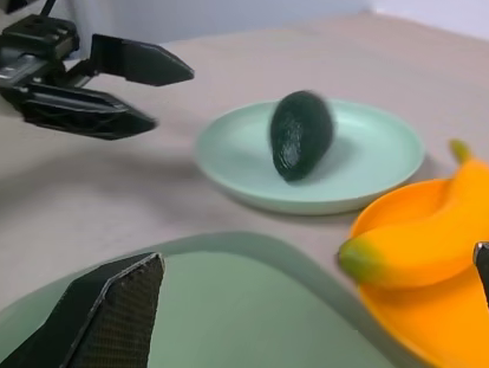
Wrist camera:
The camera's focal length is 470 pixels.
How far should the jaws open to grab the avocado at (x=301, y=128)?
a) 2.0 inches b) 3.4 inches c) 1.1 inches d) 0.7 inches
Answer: a
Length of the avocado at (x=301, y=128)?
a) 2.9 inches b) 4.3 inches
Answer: a
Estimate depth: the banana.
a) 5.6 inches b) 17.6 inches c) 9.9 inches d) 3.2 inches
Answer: c
